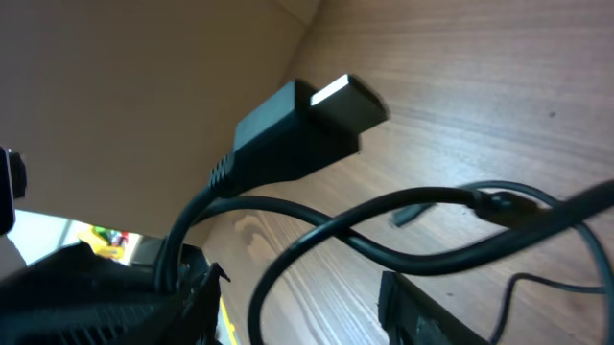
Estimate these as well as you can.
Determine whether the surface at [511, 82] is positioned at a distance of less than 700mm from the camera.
Yep.
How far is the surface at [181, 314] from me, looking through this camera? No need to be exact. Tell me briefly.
Close to 66mm.
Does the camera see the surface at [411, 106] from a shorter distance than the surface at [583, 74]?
Nope.
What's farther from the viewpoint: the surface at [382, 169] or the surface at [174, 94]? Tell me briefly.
The surface at [174, 94] is deeper.
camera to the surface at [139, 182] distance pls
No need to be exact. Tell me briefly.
The depth is 763mm.
